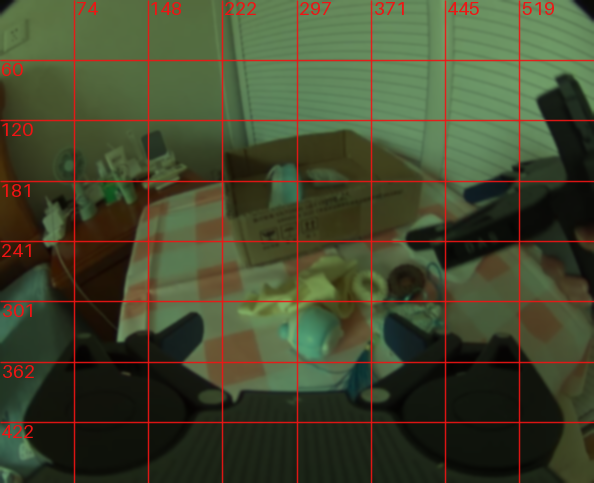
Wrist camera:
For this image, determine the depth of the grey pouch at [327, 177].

0.419 m.

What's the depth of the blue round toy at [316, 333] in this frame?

Depth: 0.225 m.

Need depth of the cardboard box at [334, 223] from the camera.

Roughly 0.334 m.

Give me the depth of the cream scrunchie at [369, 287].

Around 0.300 m.

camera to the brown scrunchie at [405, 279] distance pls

Close to 0.306 m.

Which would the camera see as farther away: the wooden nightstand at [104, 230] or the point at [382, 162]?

I'd go with the wooden nightstand at [104, 230].

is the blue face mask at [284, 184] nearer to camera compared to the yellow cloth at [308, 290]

No

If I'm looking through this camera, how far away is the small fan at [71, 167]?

It's 0.545 m away.

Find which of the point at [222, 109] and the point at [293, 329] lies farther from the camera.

The point at [222, 109] is deeper.

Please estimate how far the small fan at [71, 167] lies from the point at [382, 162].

My estimate is 0.763 m.

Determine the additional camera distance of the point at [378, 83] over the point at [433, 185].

Around 0.076 m deeper.

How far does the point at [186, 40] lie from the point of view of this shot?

I'd estimate 0.727 m.

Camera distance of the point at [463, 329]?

0.242 m, roughly.

